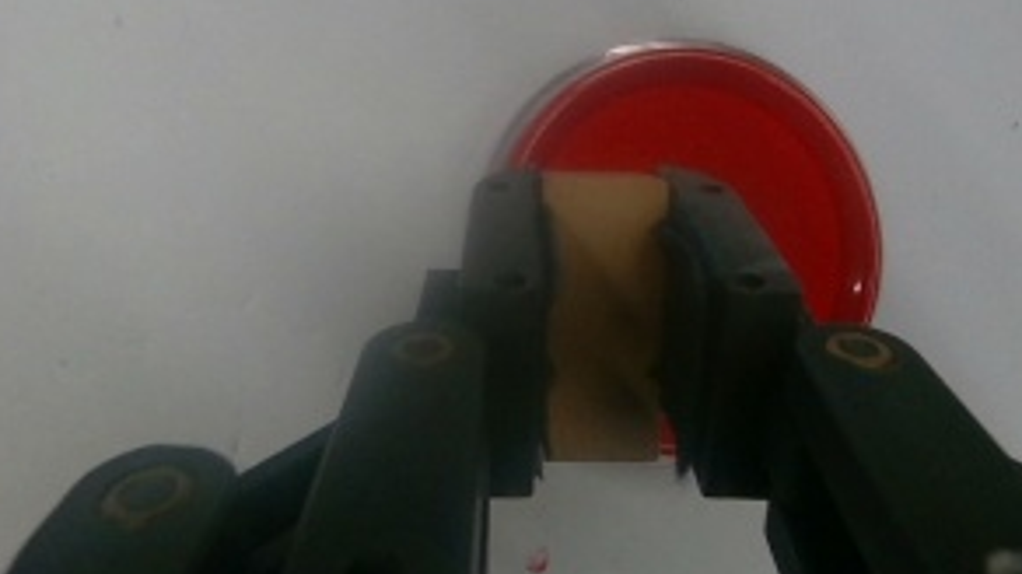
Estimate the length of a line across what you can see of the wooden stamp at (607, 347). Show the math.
True size: about 4.0 cm
Edges: (607, 173), (607, 460)
Apparent size = 460 - 173 = 287 px
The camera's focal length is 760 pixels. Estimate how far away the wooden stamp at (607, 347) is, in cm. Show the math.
Distance = focal length * true size / apparent size = 760 * 4.0 / 287 = 10.6 cm
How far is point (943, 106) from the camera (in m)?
0.17
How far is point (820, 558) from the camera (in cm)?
6.6
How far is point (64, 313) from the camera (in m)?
0.14
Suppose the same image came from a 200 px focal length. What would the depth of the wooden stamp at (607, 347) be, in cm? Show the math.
Distance = focal length * true size / apparent size = 200 * 4.0 / 287 = 2.8 cm
